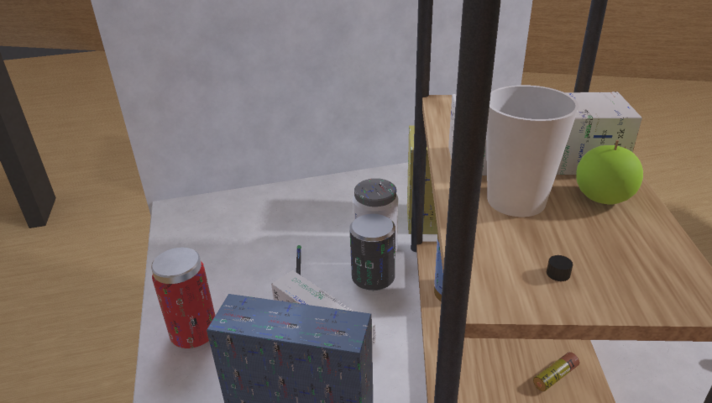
Input: Now determine: the cap located at (559, 268) or the point at (280, 317), which is farther from the camera?
Output: the point at (280, 317)
Input: I want to know how far the jar located at (183, 296) is from the camera. Answer in inches.
Output: about 30.4 inches
Input: Can you estimate how far the can located at (373, 251) is from the point at (280, 317)? Answer in inches.
Output: about 12.6 inches
Input: Which has more distance from the camera: the can located at (373, 251) or the battery located at (556, 371)?
Output: the can
Input: How far off is the battery located at (556, 371) from the jar located at (183, 296)? Answer in inches.
Output: about 20.2 inches
